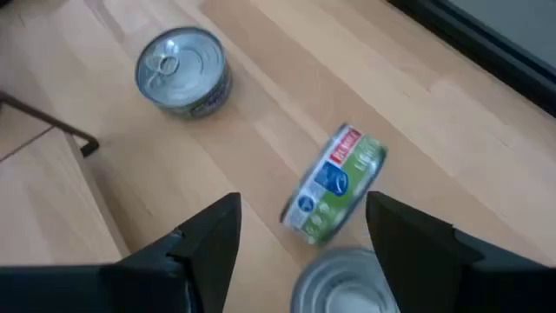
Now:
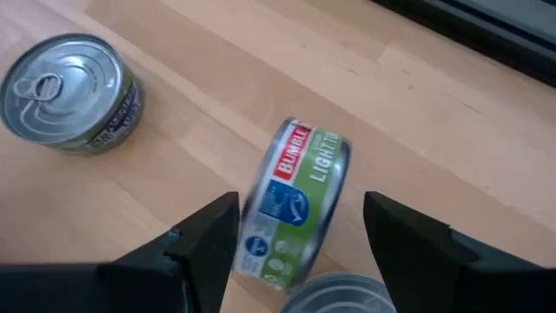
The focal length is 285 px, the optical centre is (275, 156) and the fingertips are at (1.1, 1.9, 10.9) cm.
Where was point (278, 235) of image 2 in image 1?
[323, 199]
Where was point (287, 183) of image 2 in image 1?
[337, 166]
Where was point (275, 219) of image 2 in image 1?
[323, 188]
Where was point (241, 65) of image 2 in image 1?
[315, 73]
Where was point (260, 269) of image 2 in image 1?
[303, 222]
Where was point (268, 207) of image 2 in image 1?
[321, 178]
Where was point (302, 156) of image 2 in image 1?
[351, 151]
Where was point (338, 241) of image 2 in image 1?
[358, 225]
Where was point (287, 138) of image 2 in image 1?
[343, 136]
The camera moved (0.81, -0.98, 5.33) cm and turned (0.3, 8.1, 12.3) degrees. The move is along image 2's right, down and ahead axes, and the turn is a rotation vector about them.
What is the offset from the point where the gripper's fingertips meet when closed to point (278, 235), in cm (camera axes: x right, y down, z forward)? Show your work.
Match in image 1: (323, 199)
Lens distortion: small
Corrected for the turn = (323, 199) rotated by (-0.3, -8.1, -12.3) degrees = (291, 193)
Shift in y = 193 − 235 = -42 px
Pixels from centre = 193 − 156 = 37 px
Depth = (focal length × move down − pixels from centre × move ahead) ÷ shift = (285 × (-0.98) − 37 × 5.33) ÷ (-42) = (-279.3 − 197.21) ÷ (-42) = -476.51 ÷ (-42) = 11.3 cm
Right of the camera = (x − centre x) × depth ÷ focal length = (278 − 275) × 11.3 ÷ 285 = 0.1 cm
Down from the camera = (y − centre y) × depth ÷ focal length = (235 − 156) × 11.3 ÷ 285 = 3.1 cm
From the fingertips = (right, down, depth) − fingertips = (0.1, 3.1, 11.3) − (1.1, 1.9, 10.9) = (-1.0, 1.2, 0.4) cm
Would closing now pinch that exact spot? maybe
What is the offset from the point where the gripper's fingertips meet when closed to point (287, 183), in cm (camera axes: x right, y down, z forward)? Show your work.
Match in image 1: (337, 166)
Lens distortion: small
Corrected for the turn = (337, 166) rotated by (-0.3, -8.1, -12.3) degrees = (297, 158)
Shift in y = 158 − 183 = -25 px
Pixels from centre = 158 − 156 = 2 px
Depth = (focal length × move down − pixels from centre × move ahead) ÷ shift = (285 × (-0.98) − 2 × 5.33) ÷ (-25) = (-279.3 − 10.66) ÷ (-25) = -289.96 ÷ (-25) = 11.6 cm
Right of the camera = (x − centre x) × depth ÷ focal length = (287 − 275) × 11.6 ÷ 285 = 0.5 cm
Down from the camera = (y − centre y) × depth ÷ focal length = (183 − 156) × 11.6 ÷ 285 = 1.1 cm
From the fingertips = (right, down, depth) − fingertips = (0.5, 1.1, 11.6) − (1.1, 1.9, 10.9) = (-0.6, -0.8, 0.7) cm
Would closing now pinch that exact spot? maybe
